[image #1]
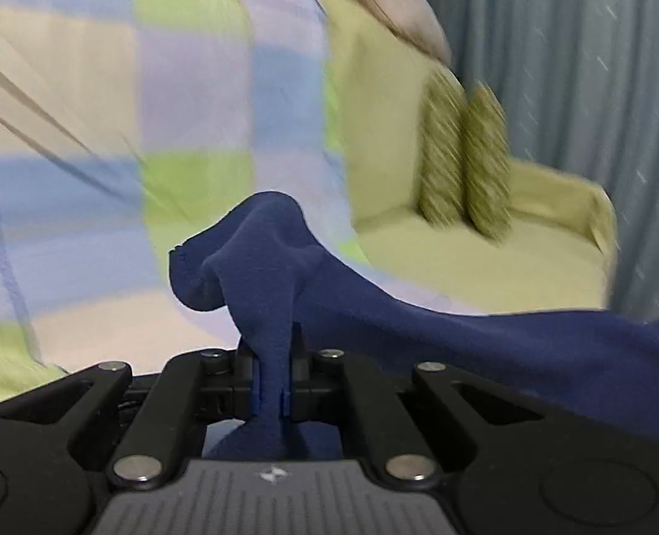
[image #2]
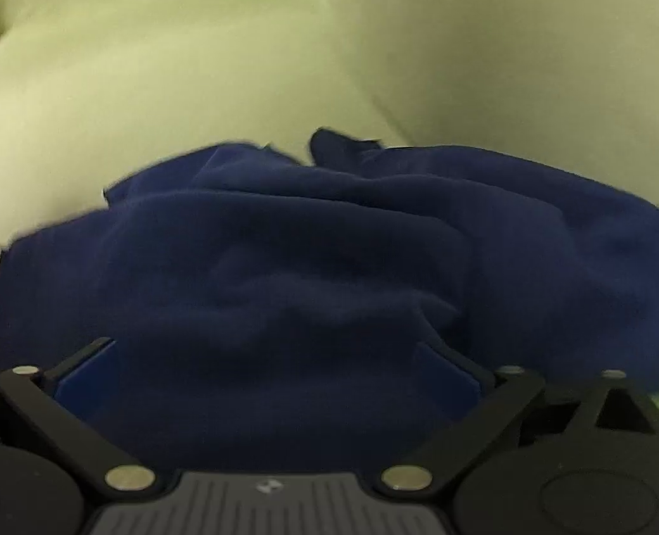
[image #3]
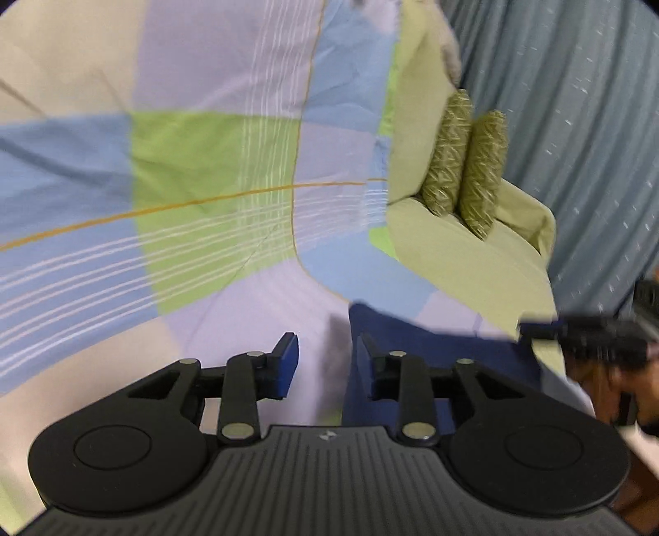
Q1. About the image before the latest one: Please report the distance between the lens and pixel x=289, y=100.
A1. approx. 21 inches

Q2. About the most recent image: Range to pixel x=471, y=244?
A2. approx. 30 inches

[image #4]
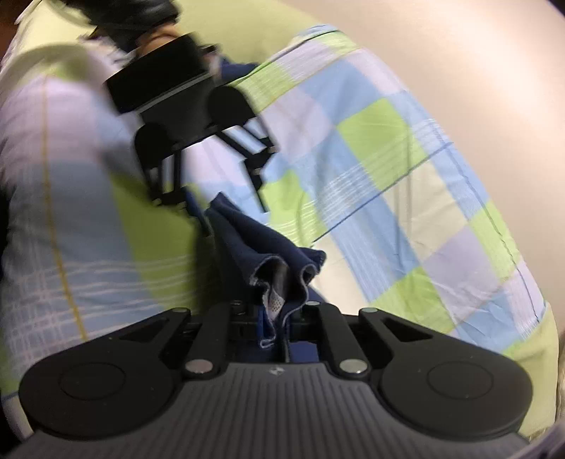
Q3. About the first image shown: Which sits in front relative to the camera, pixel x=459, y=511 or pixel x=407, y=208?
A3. pixel x=459, y=511

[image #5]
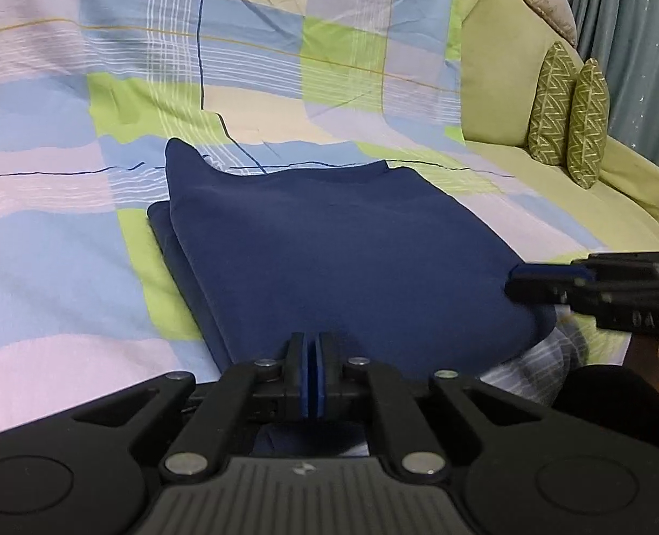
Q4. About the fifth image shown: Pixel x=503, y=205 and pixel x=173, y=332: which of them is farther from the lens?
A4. pixel x=503, y=205

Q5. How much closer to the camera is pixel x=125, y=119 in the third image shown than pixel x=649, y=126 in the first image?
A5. 47 inches

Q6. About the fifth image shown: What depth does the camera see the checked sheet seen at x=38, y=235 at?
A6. approx. 10 inches

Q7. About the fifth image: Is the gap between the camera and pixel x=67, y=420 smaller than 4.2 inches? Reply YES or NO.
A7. YES

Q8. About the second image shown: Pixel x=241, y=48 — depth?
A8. approx. 23 inches

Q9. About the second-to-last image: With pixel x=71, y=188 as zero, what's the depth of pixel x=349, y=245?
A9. approx. 16 inches

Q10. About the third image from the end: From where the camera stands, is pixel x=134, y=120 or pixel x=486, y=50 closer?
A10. pixel x=134, y=120

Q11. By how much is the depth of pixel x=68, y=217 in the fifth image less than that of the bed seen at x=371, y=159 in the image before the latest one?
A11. 13 inches

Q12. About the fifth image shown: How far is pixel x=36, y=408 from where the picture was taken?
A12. approx. 6 inches

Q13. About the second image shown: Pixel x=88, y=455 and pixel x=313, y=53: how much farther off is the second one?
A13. approx. 20 inches

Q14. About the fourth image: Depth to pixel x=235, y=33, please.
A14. approx. 30 inches

